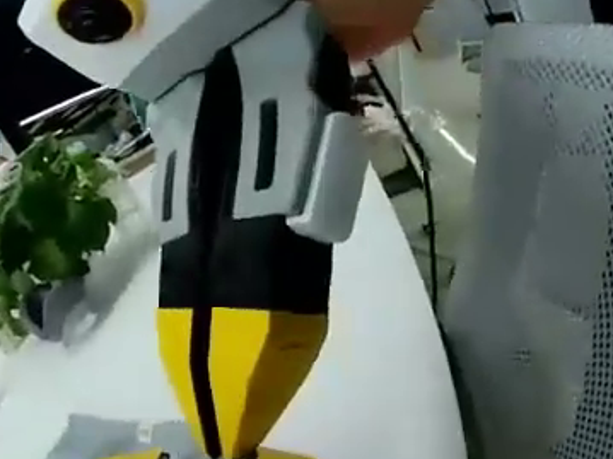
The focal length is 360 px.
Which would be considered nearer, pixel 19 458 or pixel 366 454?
pixel 366 454

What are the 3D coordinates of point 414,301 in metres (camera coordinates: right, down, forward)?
(0.087, 0.053, 0.275)

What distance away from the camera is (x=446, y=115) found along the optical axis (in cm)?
294.0

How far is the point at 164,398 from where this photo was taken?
0.911 ft

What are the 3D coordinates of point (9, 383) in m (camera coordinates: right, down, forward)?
(-0.495, 0.251, 0.417)

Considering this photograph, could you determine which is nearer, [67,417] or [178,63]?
[178,63]

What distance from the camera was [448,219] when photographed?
5.658 feet

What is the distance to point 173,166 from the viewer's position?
121 millimetres

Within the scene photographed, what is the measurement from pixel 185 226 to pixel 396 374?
17.9cm

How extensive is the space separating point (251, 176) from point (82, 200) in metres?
0.583

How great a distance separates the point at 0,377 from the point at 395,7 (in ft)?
2.499

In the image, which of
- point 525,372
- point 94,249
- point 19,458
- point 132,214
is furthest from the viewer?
point 132,214

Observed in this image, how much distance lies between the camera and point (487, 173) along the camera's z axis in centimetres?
19.4

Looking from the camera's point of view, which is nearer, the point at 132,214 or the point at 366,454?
the point at 366,454

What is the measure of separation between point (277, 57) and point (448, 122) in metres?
3.079

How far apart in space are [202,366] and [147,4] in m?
0.108

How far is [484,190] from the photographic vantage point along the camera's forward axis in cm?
20.1

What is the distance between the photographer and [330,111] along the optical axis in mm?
90

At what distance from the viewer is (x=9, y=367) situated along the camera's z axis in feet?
1.523

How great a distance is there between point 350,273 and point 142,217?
1.719ft

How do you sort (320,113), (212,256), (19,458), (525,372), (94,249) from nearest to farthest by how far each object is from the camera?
1. (320,113)
2. (212,256)
3. (525,372)
4. (19,458)
5. (94,249)

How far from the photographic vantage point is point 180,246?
0.369 ft

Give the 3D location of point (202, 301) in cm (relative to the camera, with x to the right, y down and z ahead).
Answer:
(-3.1, 2.1, 10.3)
